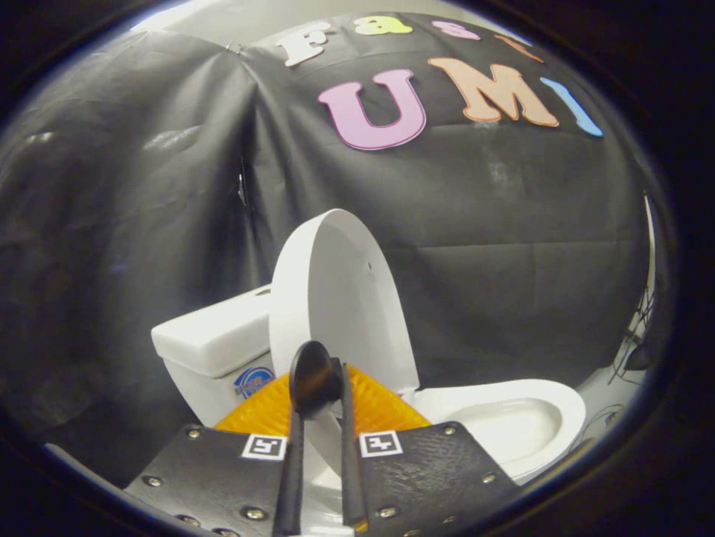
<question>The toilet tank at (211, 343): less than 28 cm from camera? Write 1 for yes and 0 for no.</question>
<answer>1</answer>
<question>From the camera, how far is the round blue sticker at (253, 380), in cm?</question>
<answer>Depth: 16.1 cm.</answer>
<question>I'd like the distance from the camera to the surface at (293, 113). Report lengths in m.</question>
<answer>It's roughly 0.657 m from the lens.</answer>
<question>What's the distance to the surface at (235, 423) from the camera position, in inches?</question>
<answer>Maybe 2.8 in.</answer>
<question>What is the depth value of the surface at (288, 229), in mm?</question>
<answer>It's roughly 639 mm from the lens.</answer>
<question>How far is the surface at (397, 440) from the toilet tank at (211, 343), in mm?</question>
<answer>I'd say 134 mm.</answer>
